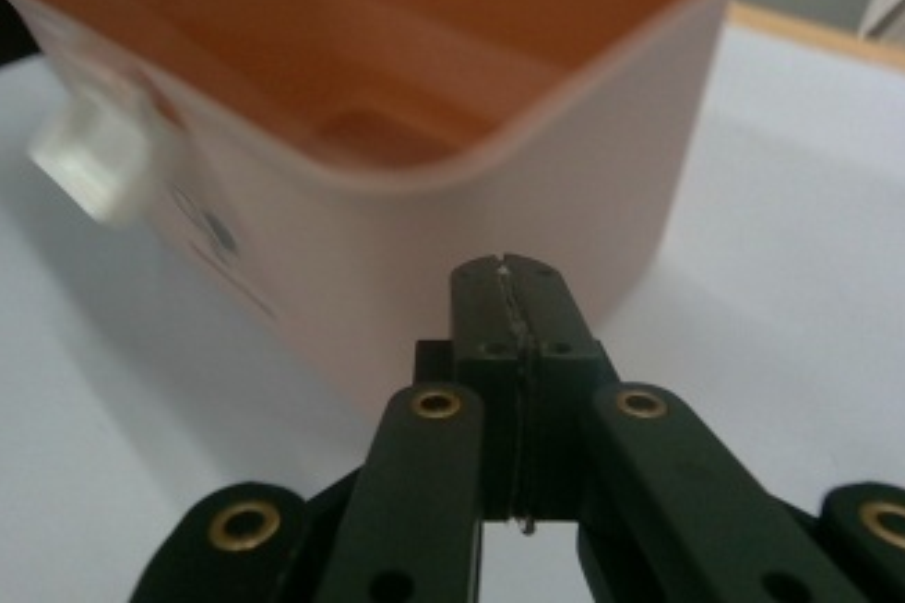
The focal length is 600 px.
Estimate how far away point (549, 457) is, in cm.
7.8
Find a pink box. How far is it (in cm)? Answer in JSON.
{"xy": [446, 200], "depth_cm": 11.7}
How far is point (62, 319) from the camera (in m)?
0.267
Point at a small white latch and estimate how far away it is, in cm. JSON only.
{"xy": [98, 153], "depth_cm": 16.6}
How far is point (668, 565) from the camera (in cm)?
5.2
